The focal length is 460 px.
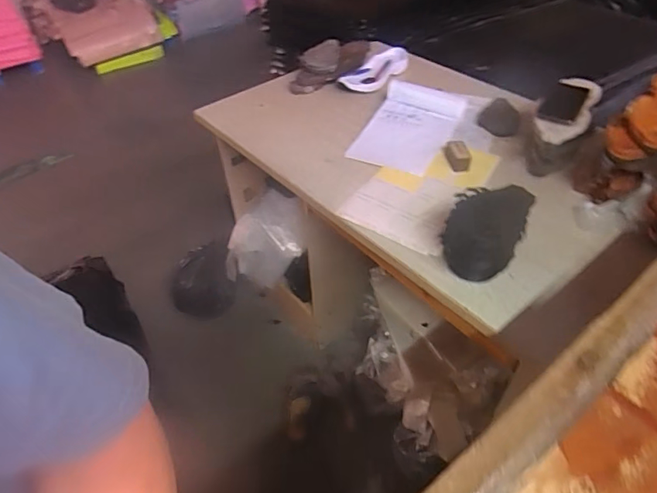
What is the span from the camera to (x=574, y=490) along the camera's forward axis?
1.224 feet

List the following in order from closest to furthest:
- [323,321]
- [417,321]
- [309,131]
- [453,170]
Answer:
[453,170] → [309,131] → [417,321] → [323,321]

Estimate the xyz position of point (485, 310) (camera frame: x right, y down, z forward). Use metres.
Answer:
(0.250, 0.101, 0.731)

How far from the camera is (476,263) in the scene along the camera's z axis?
0.714 metres

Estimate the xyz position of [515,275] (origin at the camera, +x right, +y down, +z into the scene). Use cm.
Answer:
(31.7, 4.9, 77.7)

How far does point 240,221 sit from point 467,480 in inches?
44.46

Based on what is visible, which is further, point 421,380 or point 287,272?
point 287,272

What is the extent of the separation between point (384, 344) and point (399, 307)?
0.383ft

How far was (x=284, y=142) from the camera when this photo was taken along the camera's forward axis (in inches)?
42.30

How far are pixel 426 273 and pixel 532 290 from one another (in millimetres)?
172

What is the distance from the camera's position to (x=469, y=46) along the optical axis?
175.5cm

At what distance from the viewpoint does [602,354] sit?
434 mm

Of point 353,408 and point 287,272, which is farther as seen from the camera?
point 287,272

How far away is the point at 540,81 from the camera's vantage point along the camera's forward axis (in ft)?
5.813

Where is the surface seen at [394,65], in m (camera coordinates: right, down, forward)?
(0.187, -0.508, 1.291)

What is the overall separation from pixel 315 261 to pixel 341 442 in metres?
0.522

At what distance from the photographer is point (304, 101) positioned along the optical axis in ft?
4.030

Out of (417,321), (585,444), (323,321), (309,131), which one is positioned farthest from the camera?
(323,321)

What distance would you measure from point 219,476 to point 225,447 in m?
0.084

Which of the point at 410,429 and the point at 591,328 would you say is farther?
the point at 410,429

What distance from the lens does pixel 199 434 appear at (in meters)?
1.404

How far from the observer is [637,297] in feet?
1.568

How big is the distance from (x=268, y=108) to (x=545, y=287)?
31.99 inches
